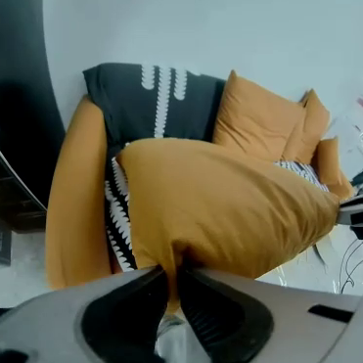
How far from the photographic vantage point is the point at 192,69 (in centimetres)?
55.2

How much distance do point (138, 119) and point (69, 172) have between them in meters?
0.378

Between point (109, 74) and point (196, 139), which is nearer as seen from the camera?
point (109, 74)

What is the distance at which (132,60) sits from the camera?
1.476 ft

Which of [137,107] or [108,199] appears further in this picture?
[137,107]

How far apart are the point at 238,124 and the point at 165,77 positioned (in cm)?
35.1

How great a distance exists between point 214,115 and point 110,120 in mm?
459

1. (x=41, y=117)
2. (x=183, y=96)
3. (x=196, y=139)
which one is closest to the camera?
(x=41, y=117)

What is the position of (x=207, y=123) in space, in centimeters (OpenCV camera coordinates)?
(12.3, -28.0, 68.5)

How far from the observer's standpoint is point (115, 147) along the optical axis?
56.6cm

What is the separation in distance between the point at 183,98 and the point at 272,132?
0.465m

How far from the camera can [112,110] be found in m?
0.489

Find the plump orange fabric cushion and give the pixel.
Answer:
(222, 211)

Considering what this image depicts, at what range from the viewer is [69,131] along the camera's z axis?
1.131 ft

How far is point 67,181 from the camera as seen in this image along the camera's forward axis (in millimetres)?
257

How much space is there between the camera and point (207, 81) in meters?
0.569

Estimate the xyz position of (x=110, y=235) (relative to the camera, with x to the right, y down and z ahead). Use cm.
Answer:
(-19.0, 14.6, 35.7)

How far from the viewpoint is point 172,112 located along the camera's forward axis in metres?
0.598
